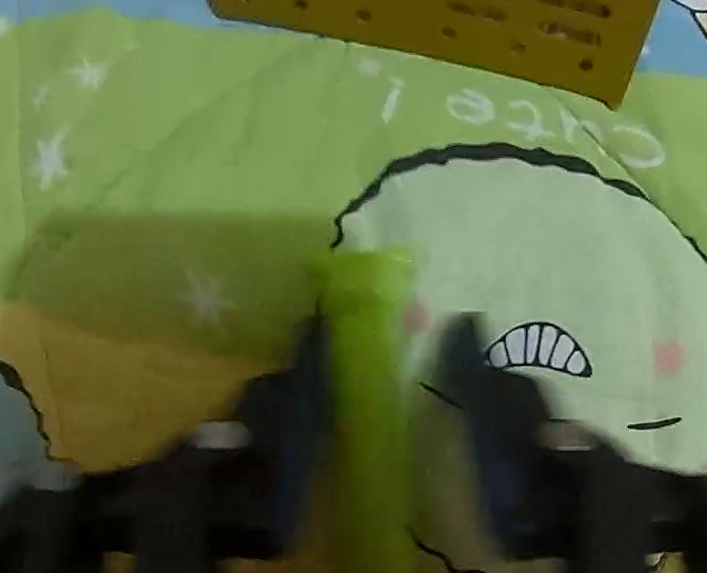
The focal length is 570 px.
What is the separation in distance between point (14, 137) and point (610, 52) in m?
0.20

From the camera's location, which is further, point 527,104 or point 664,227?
point 527,104

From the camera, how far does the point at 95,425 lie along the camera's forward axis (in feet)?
0.39

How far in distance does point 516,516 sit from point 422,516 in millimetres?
47

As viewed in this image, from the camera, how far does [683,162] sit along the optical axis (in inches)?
5.82

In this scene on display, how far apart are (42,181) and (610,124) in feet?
0.57

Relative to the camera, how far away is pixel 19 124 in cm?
16.2

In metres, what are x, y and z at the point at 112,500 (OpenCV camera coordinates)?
(-0.033, 0.031, 0.070)

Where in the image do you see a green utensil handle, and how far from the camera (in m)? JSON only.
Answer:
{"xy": [375, 406], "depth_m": 0.116}

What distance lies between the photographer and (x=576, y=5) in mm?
140

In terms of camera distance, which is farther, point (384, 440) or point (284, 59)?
point (284, 59)

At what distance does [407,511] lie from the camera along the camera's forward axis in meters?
0.11

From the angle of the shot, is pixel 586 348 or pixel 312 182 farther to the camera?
pixel 312 182

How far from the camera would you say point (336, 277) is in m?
0.13

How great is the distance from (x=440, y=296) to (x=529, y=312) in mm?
21

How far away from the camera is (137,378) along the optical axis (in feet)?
0.41

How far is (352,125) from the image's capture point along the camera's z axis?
0.511 ft

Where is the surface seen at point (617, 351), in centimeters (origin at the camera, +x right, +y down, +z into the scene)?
(6.2, 1.7, 12.4)
